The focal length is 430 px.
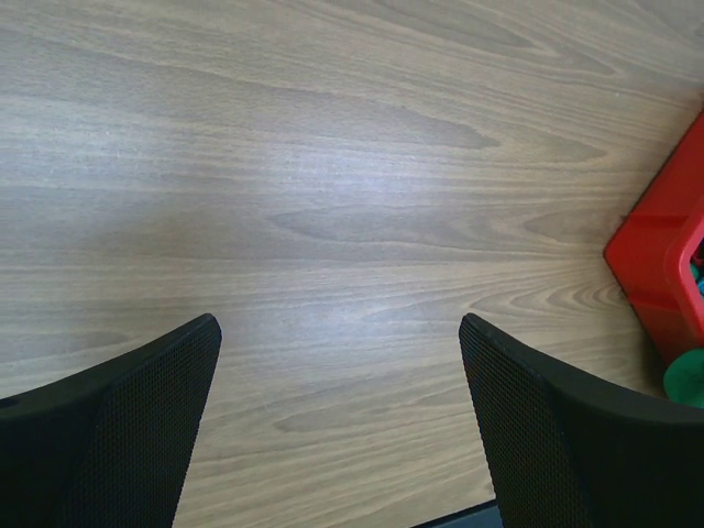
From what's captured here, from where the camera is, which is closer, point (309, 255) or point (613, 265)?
point (309, 255)

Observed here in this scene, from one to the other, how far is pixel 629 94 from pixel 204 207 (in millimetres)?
402

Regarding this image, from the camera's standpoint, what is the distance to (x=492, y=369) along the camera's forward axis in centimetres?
11.5

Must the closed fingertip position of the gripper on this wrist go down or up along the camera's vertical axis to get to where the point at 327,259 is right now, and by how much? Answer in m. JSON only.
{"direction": "up", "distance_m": 0.026}

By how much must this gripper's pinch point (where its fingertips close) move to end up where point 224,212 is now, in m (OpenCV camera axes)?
(-0.070, -0.052, 0.103)

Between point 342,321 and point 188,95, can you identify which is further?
point 342,321

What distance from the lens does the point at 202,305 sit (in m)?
0.253

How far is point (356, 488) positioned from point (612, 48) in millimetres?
434

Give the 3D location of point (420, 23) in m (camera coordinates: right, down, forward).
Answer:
(0.045, -0.168, 0.293)

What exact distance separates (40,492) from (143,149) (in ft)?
0.657

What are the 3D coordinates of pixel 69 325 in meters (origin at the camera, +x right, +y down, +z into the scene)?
(-0.150, 0.029, 0.224)

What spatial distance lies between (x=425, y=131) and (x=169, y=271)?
0.194 m

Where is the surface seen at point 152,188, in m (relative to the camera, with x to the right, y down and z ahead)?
(-0.110, -0.044, 0.233)

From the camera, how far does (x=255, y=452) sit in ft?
0.923

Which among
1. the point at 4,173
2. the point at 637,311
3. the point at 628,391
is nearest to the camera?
the point at 628,391

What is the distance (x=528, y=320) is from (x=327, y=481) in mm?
217

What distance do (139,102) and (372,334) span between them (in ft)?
0.666

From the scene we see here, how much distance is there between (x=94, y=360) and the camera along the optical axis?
231 mm

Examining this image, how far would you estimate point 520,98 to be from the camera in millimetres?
342

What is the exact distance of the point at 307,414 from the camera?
29.4 centimetres

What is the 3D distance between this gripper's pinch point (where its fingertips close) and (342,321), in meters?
0.149

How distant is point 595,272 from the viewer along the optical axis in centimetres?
41.5

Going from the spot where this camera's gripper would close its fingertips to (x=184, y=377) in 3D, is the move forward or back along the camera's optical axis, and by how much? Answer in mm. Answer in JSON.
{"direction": "back", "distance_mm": 30}

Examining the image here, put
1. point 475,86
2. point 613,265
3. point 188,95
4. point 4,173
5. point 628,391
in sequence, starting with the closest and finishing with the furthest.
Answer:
point 628,391 < point 4,173 < point 188,95 < point 475,86 < point 613,265

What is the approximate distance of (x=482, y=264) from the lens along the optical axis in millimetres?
347

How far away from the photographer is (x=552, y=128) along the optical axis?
0.362 meters

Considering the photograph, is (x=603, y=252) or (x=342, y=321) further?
(x=603, y=252)
